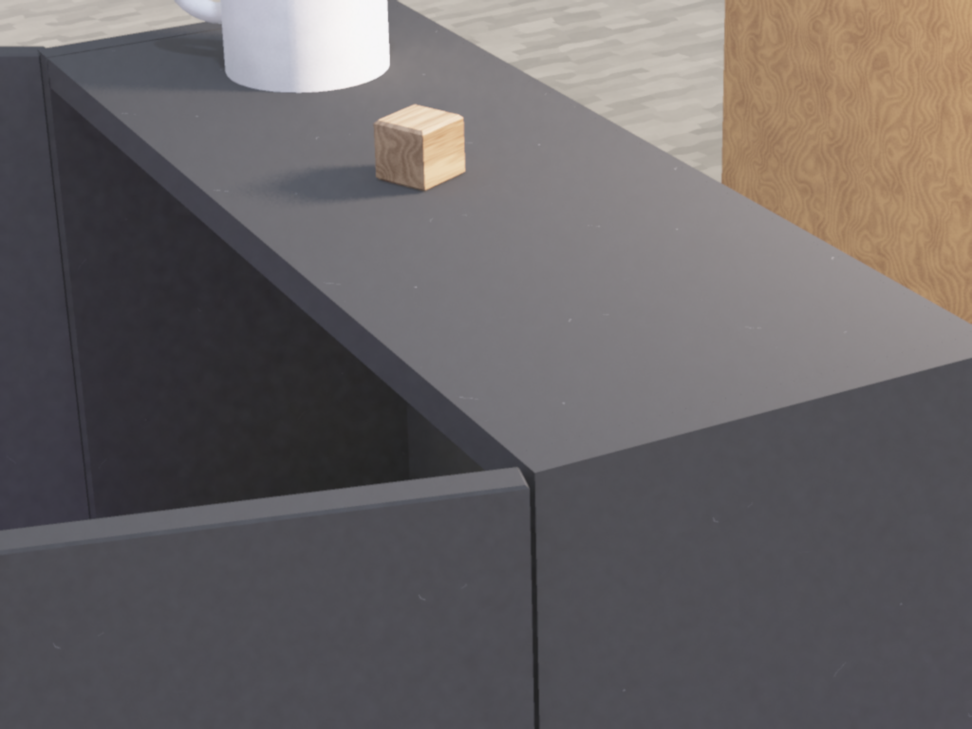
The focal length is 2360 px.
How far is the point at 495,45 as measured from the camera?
167.51 inches

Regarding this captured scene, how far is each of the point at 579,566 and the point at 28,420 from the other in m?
0.534

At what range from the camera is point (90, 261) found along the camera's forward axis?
116.3 cm

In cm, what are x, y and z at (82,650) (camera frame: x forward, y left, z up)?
(70.3, 12.0, -8.5)

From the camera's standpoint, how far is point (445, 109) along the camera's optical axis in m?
1.032

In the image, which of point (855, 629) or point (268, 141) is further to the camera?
point (268, 141)

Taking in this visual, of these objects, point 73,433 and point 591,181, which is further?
point 73,433

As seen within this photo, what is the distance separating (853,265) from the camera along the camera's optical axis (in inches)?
33.92

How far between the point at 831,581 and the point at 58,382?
1.717ft

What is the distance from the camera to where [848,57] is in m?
1.590

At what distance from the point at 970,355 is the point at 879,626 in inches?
3.94

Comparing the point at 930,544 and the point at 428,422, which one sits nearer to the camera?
the point at 930,544

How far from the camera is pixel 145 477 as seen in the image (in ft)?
4.013

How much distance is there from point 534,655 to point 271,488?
529 millimetres

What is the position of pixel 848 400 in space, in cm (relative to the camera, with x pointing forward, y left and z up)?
(76.7, -11.8, -1.2)

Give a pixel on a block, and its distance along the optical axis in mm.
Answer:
(419, 147), 933 mm

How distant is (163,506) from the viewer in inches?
48.61

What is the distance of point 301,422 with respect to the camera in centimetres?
125.5
